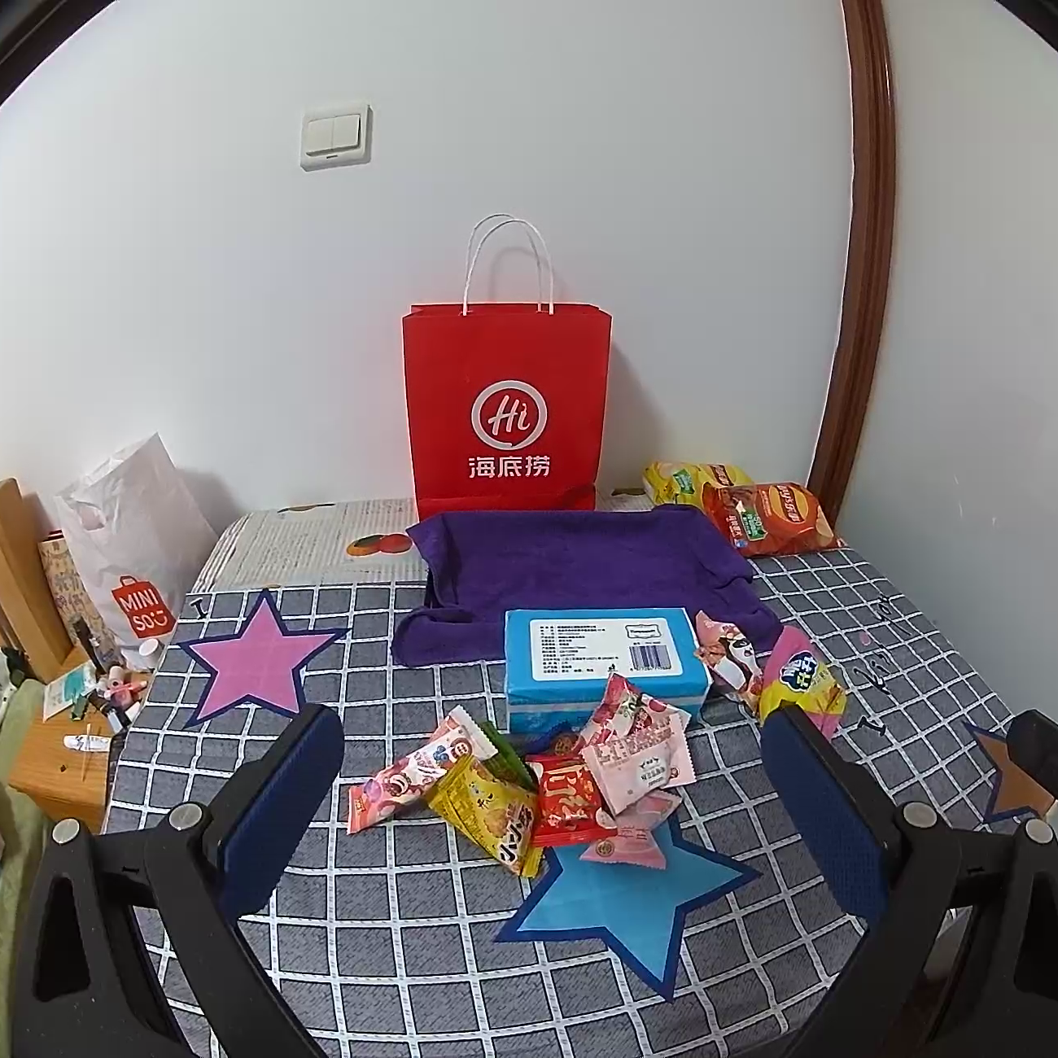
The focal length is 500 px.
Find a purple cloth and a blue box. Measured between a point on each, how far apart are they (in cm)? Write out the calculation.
Purple cloth: pixel (491, 563), depth ~ 56.2 cm
Blue box: pixel (560, 655), depth ~ 37.6 cm
Offset in the image plane ~ 10.2 cm
Depth offset = 56.2 - 37.6 = 18.6 cm
Straight-line distance = sqrt(offset in the image plane**2 + depth offset**2) = sqrt(10.2**2 + 18.6**2) = 21.2 cm
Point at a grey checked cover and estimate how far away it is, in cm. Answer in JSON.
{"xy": [374, 934], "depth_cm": 22.9}
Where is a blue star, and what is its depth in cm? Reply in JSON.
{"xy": [632, 909], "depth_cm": 25.9}
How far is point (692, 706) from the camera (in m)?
0.376
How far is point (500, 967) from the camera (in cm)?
22.3
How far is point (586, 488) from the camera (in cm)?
61.7
